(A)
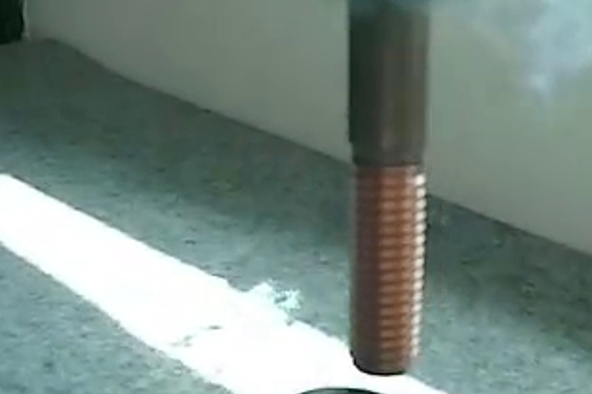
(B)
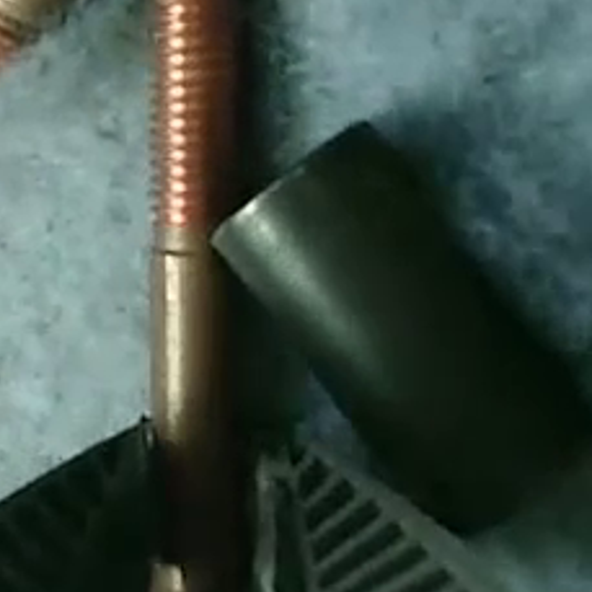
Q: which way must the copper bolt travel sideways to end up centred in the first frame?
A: Left
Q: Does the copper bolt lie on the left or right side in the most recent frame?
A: Left
